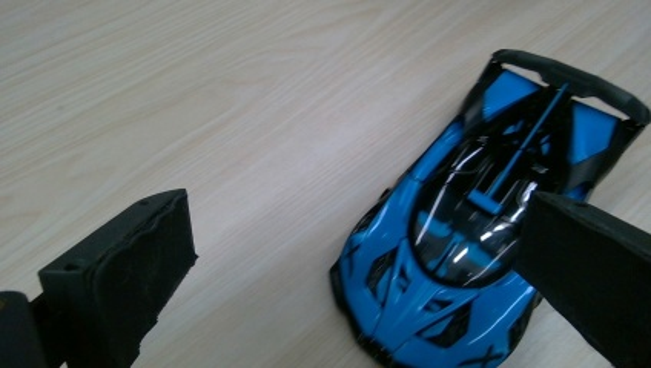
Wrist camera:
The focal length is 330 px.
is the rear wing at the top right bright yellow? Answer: No, it's black.
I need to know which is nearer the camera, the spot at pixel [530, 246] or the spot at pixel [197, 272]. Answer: The spot at pixel [530, 246].
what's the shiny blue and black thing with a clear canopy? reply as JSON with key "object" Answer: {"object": "toy sports car"}
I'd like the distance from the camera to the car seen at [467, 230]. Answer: 0.126 m.
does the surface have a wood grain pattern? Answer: Yes, light wood grain.
